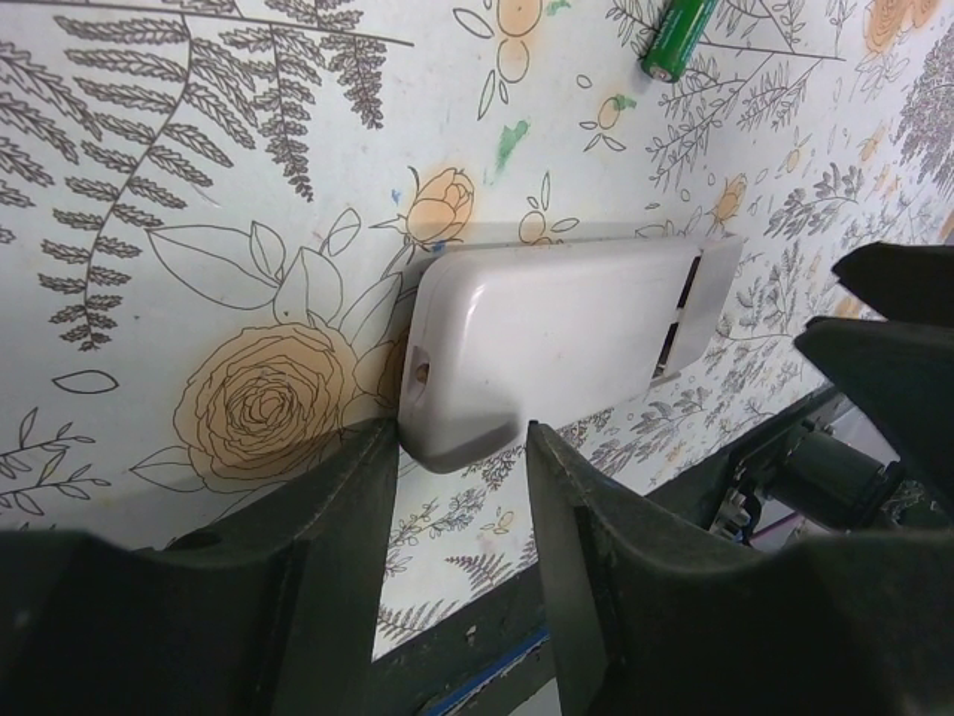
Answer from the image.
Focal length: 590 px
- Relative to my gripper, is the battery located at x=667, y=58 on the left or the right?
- right
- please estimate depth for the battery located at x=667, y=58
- 14.7 cm
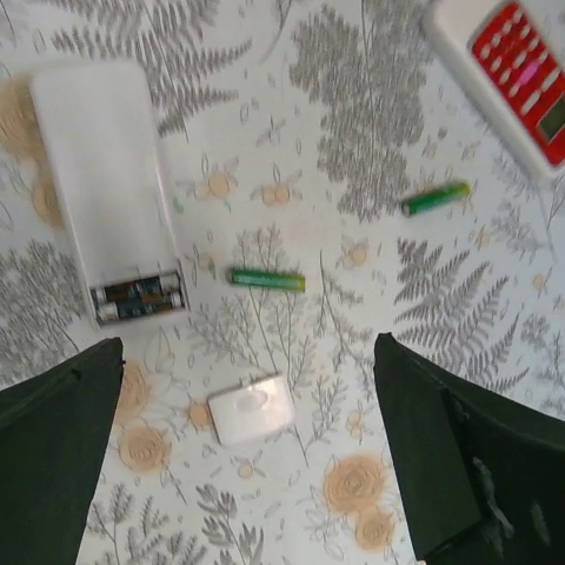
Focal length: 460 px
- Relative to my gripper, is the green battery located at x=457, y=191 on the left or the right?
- right
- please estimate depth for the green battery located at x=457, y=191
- 28.0 cm
